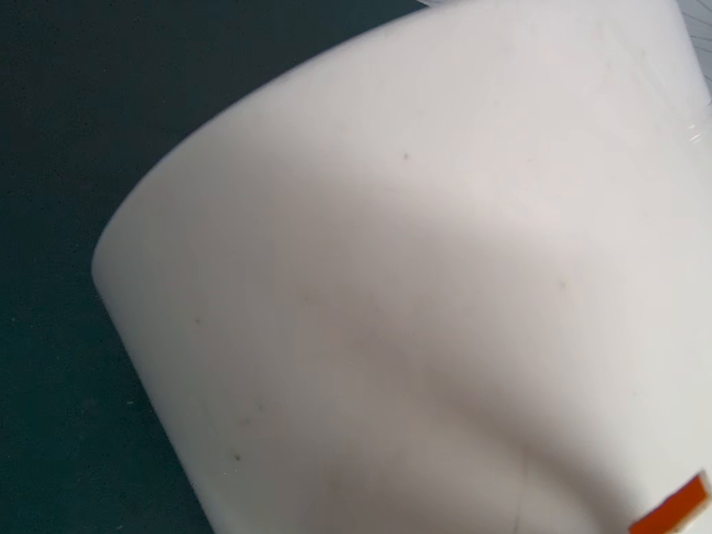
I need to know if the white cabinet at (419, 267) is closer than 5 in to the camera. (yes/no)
yes
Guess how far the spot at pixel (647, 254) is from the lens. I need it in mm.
89 mm
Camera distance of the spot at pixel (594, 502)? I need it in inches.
3.1 in
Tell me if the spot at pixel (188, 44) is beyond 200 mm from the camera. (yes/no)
yes
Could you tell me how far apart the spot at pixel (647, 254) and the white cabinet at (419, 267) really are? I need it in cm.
5.1 cm
